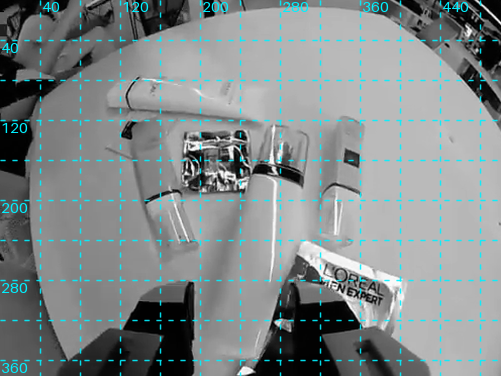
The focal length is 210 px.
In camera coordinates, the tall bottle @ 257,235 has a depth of 5.0 inches.
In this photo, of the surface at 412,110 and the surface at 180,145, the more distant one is the surface at 412,110.
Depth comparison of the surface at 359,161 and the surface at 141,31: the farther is the surface at 141,31.
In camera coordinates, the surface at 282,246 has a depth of 5.0 inches.
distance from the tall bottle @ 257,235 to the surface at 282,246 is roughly 0.7 inches
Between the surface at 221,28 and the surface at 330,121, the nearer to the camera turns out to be the surface at 330,121.
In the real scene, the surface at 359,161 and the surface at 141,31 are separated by 66.7 inches, point to point.
